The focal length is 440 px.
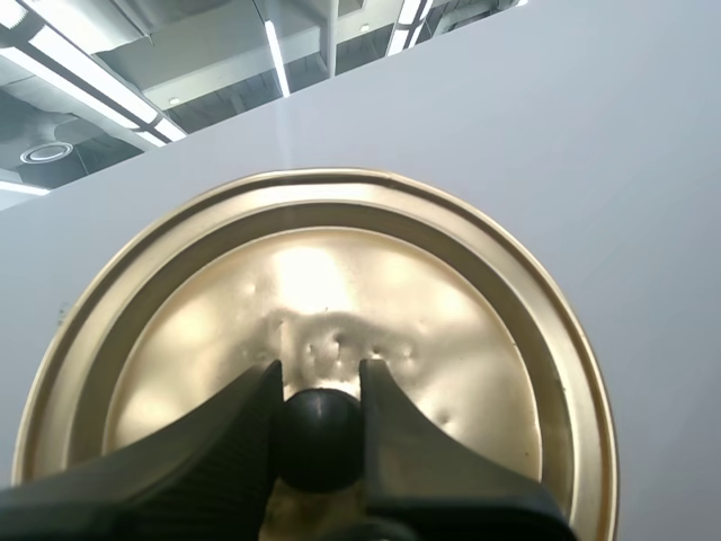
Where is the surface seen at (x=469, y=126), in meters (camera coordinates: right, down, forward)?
(0.087, -0.116, 0.369)

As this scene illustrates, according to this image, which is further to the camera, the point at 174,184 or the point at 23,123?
the point at 23,123

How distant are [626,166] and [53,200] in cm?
44.7

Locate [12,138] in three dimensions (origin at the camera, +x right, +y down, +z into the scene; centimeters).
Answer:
(-123.1, -44.1, 152.1)

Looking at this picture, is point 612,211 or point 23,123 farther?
point 23,123

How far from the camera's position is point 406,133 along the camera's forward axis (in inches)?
14.50

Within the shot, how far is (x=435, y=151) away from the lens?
0.360m

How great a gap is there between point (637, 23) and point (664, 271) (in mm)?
256

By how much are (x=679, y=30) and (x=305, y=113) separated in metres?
0.353

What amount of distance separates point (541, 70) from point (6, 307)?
0.463 metres

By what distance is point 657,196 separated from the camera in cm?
33.4

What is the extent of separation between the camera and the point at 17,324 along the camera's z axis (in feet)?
0.979

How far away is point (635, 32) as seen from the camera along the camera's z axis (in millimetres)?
404

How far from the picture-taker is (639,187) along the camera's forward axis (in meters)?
0.338

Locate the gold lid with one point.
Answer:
(327, 282)

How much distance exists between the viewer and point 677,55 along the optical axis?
0.391 m

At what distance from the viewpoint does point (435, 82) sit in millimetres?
389
